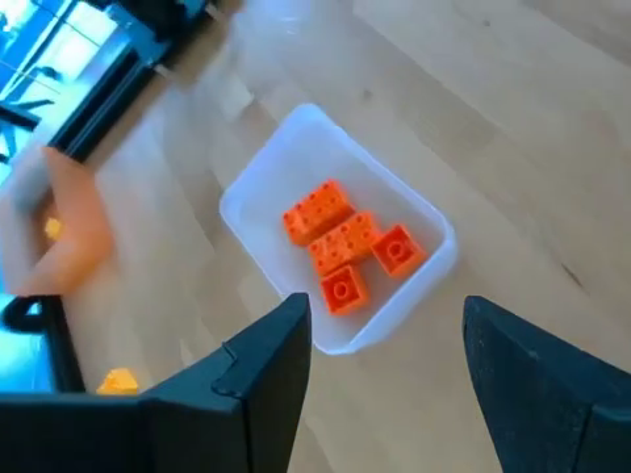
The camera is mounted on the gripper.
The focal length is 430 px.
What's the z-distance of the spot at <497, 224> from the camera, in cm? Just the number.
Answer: 31.9
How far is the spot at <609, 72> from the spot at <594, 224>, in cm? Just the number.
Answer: 12.0
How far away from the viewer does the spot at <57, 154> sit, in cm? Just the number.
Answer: 65.0
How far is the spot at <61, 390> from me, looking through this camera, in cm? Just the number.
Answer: 52.9
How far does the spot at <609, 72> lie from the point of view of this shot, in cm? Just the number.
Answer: 30.3
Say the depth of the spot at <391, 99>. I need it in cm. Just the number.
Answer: 40.5
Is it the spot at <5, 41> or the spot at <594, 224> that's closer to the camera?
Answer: spot at <594, 224>
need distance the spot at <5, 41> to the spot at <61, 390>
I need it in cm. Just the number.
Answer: 283.7
